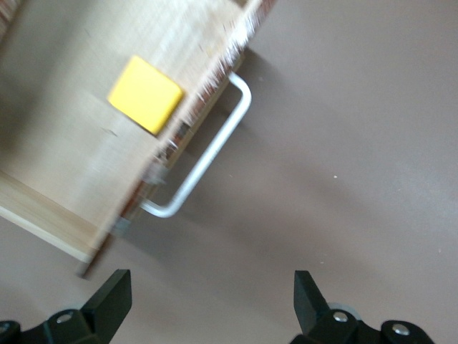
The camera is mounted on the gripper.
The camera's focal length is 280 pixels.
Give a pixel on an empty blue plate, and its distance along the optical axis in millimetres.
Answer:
not in view
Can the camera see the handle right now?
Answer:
yep
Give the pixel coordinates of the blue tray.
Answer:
not found
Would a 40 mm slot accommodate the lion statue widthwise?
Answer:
no lion statue in this image
